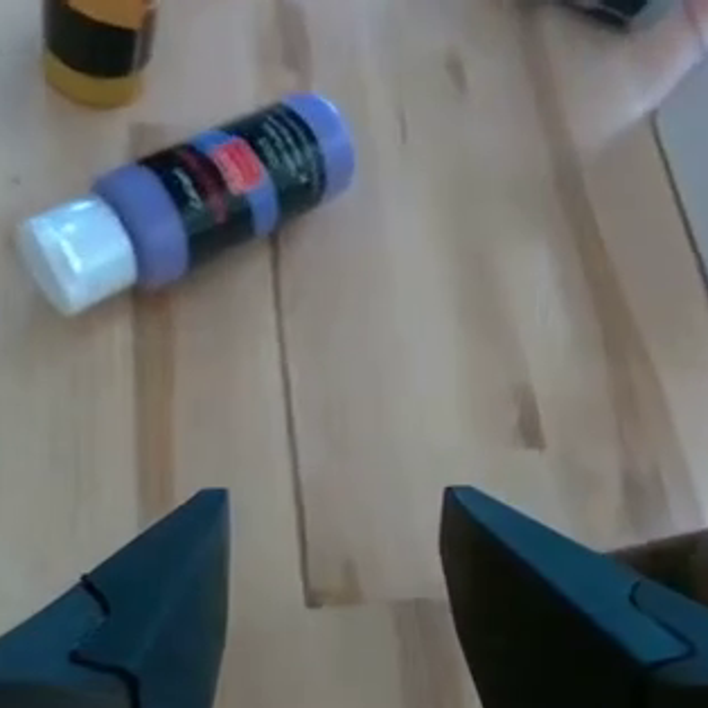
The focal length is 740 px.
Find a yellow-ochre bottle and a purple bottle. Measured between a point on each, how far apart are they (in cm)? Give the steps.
Yellow-ochre bottle: pixel (113, 55), depth ≈ 21.6 cm
Purple bottle: pixel (208, 192), depth ≈ 19.7 cm
Difference in the image plane ≈ 5.5 cm
Depth difference = 21.6 - 19.7 = 1.9 cm
Total distance = √(difference in the image plane² + depth difference²) = √(5.5² + 1.9²) = 5.8 cm
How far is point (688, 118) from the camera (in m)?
0.290
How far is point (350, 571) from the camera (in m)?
0.205
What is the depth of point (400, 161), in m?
0.264
